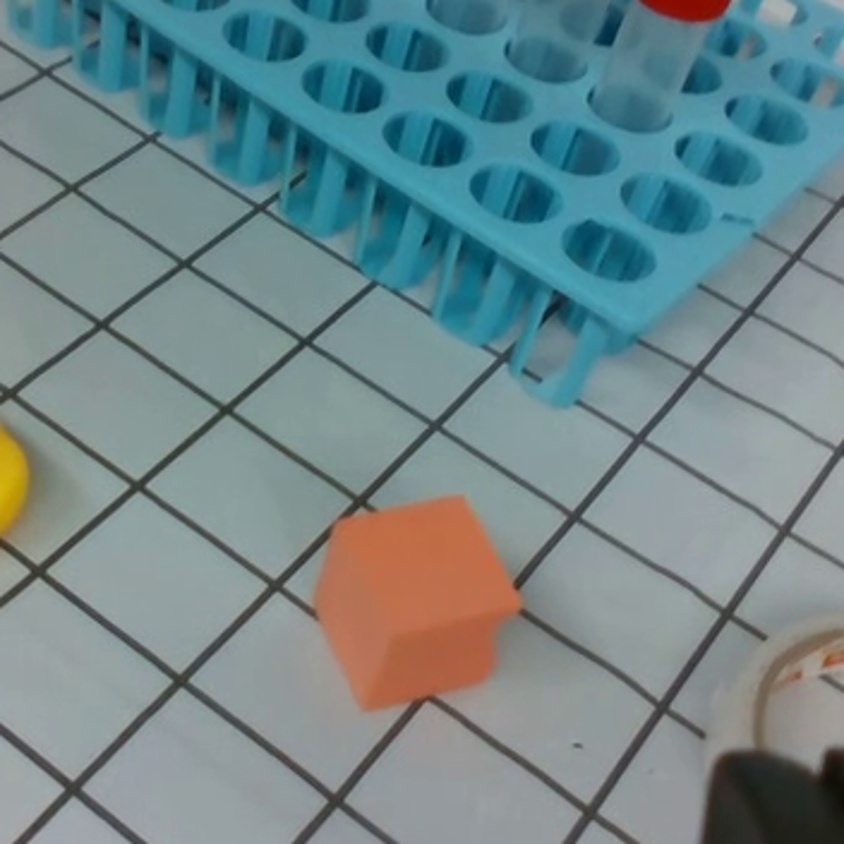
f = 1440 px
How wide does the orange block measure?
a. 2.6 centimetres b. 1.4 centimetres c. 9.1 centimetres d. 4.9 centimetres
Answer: d.
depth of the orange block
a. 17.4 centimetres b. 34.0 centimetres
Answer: b.
